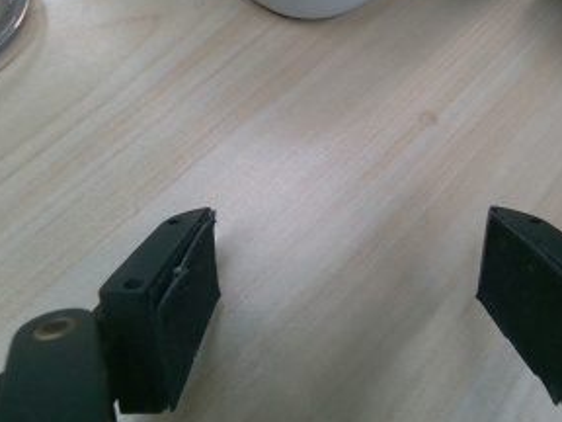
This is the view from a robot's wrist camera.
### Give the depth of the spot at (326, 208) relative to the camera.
0.122 meters.

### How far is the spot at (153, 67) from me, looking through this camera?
0.135 meters.

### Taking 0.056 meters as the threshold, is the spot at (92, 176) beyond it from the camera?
Yes.

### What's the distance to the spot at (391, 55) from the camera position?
0.142 meters.

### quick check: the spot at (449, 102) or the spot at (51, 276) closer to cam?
The spot at (51, 276).

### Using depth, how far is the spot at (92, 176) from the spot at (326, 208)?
0.066 meters.

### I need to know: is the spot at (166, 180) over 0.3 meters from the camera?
No.

